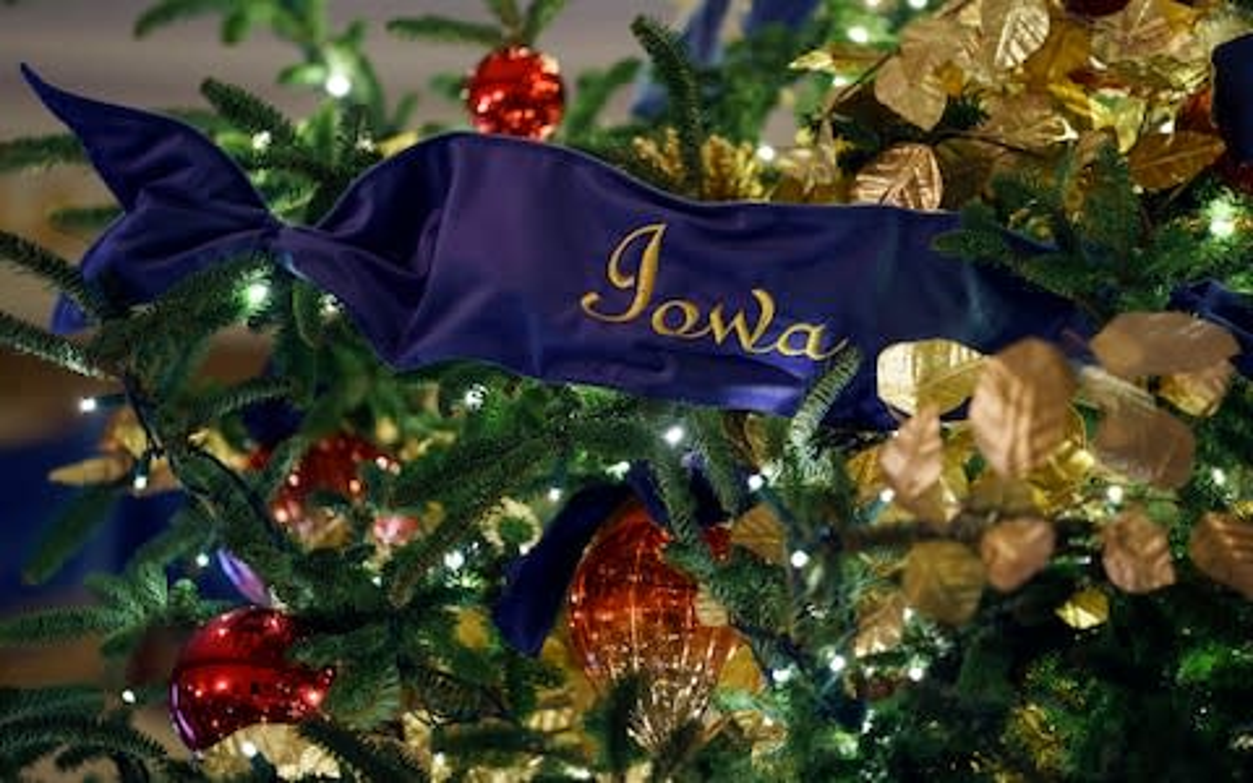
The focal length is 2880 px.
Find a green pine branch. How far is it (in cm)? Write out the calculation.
Pixel: (677, 92)
Edges: (653, 19), (700, 191)
Size in pixels = sqrt((700 - 653)^2 + (191 - 19)^2) = 178 px
Actual size: about 8.9 cm
Depth = focal length * actual size / size in pixels = 2880 * 8.9 / 178 = 144.0 cm
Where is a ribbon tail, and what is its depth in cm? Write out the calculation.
Pixel: (155, 199)
Edges: (27, 66), (202, 267)
Size in pixels = sqrt((202 - 27)^2 + (267 - 66)^2) = 267 px
Actual size: about 12.4 cm
Depth = focal length * actual size / size in pixels = 2880 * 12.4 / 267 = 133.8 cm
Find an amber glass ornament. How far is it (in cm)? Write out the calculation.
Pixel: (646, 625)
Edges: (614, 520), (677, 726)
Size in pixels = sqrt((677 - 614)^2 + (726 - 520)^2) = 215 px
Actual size: about 10.7 cm
Depth = focal length * actual size / size in pixels = 2880 * 10.7 / 215 = 143.3 cm
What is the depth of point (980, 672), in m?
1.255
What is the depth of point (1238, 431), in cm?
131.8
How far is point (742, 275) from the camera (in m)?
1.321
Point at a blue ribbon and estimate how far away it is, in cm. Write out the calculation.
Pixel: (559, 267)
Edges: (105, 181), (1084, 330)
Size in pixels = sqrt((1084 - 105)^2 + (330 - 181)^2) = 990 px
Actual size: about 45.6 cm
Depth = focal length * actual size / size in pixels = 2880 * 45.6 / 990 = 132.7 cm
